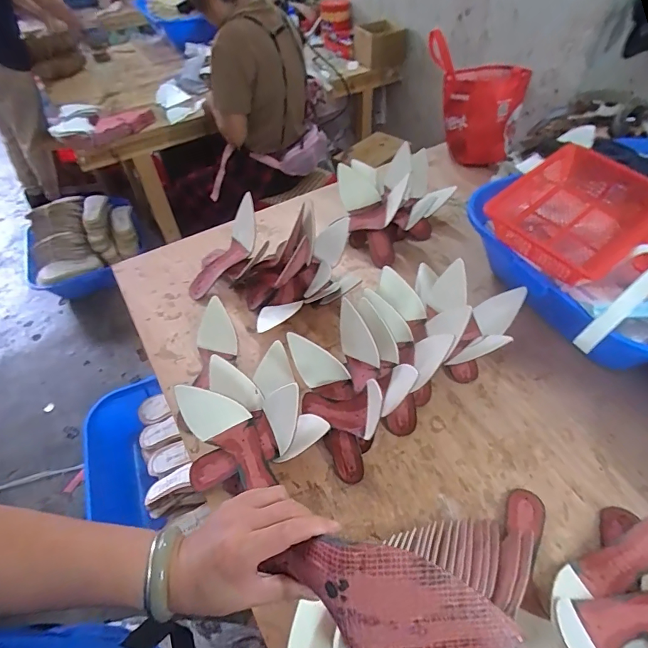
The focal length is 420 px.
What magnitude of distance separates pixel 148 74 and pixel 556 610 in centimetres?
245.8

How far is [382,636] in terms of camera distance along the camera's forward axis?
29.6cm

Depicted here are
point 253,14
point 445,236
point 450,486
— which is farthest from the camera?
point 253,14

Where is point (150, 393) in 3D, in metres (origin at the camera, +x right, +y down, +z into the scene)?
(-0.622, 0.248, 1.512)

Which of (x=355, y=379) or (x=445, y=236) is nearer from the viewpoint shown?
(x=355, y=379)

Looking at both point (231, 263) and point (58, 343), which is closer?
point (231, 263)

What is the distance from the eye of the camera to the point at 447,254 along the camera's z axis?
3.368ft

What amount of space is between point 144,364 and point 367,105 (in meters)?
1.686

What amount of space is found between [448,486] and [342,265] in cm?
57.4

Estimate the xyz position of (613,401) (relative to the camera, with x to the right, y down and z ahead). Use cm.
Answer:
(53.6, 14.4, 76.9)

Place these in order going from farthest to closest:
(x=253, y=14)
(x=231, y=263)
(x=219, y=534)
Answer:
1. (x=253, y=14)
2. (x=231, y=263)
3. (x=219, y=534)

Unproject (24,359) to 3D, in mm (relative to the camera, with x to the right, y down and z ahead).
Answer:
(-1322, 158, 1863)

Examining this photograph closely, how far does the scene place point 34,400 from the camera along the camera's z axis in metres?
1.718

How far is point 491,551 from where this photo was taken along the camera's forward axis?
1.841 ft

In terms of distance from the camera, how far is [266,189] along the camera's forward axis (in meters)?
1.611

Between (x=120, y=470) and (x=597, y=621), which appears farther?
(x=120, y=470)

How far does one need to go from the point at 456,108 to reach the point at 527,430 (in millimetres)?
994

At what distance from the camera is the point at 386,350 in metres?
0.735

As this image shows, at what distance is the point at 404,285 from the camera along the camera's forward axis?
31.14 inches

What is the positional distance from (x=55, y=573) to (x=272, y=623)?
1.120 ft

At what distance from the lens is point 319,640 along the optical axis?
534 mm

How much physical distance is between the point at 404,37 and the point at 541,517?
85.18 inches

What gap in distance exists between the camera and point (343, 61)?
2200mm
